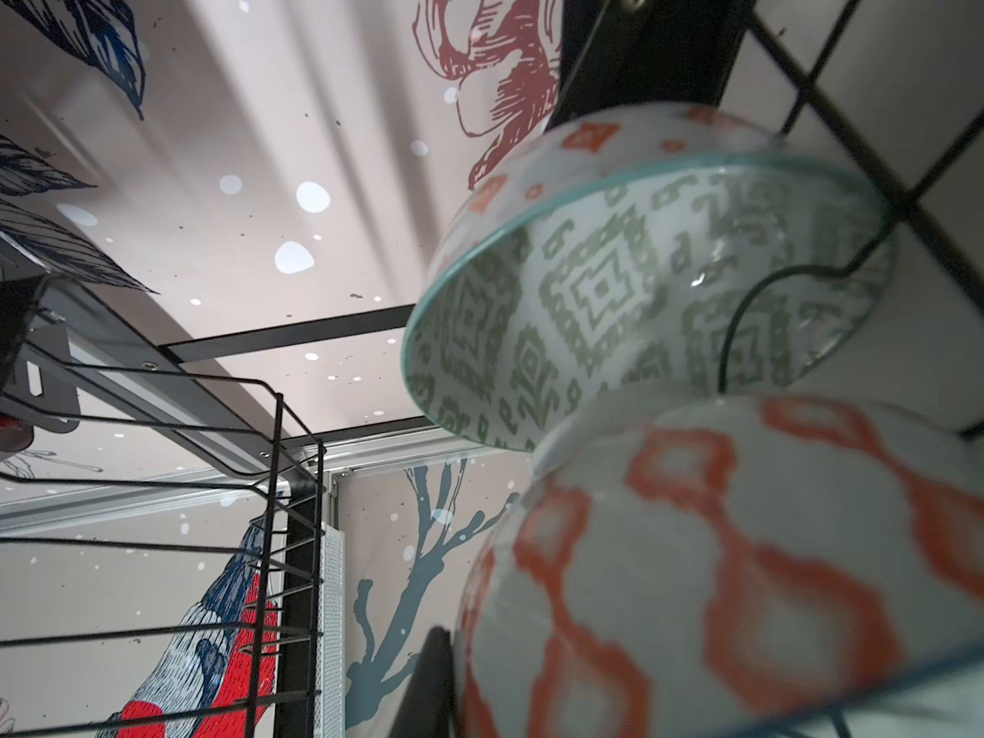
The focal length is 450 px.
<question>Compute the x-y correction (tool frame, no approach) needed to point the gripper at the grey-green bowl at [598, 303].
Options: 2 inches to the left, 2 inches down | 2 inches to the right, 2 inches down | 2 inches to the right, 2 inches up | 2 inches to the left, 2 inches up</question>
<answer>2 inches to the right, 2 inches up</answer>
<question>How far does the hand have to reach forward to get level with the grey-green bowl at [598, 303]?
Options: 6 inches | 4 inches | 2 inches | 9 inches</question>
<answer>4 inches</answer>
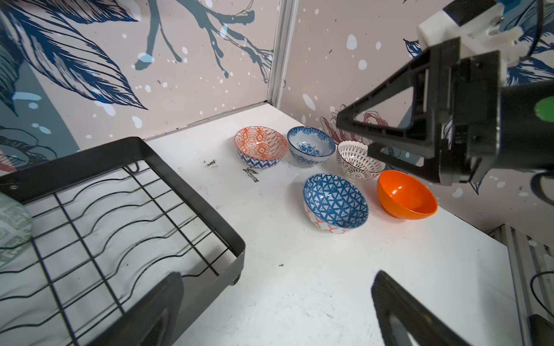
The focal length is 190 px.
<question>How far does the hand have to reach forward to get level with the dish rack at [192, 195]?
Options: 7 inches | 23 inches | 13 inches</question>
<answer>7 inches</answer>
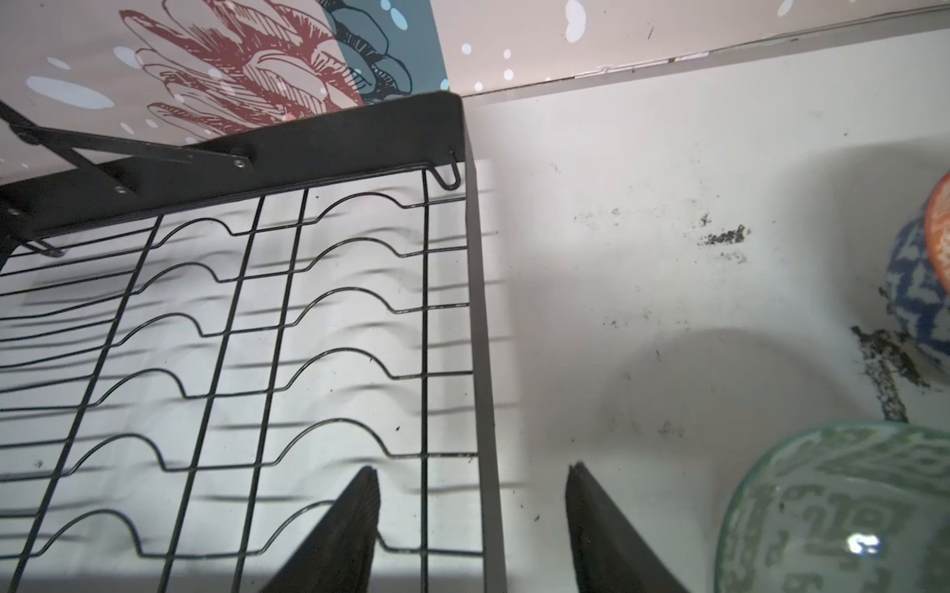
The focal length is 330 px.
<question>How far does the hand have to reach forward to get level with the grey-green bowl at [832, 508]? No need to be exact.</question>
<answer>1 inch</answer>
